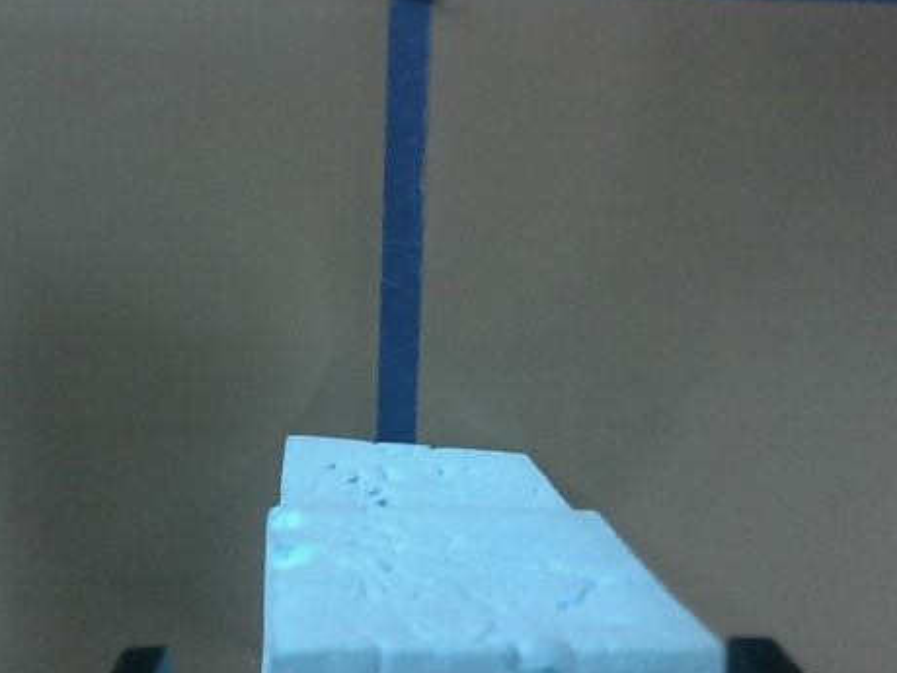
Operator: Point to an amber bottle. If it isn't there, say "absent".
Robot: absent
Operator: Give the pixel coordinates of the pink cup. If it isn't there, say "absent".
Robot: absent
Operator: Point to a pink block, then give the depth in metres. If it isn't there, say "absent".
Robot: absent
